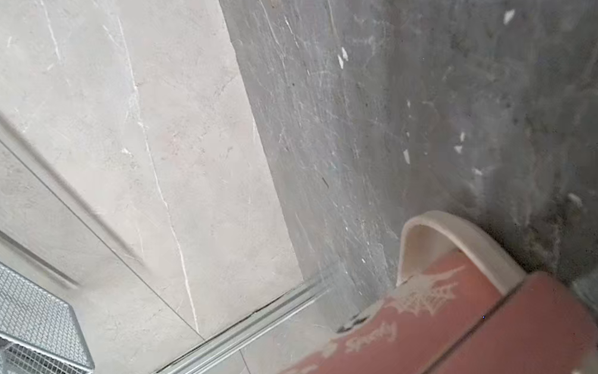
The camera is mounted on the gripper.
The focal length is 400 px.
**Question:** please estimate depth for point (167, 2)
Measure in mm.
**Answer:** 388

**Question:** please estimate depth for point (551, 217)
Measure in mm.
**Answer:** 105

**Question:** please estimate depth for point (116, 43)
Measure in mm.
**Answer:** 392

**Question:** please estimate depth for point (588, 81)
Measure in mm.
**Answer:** 79

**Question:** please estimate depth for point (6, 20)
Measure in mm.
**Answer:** 347

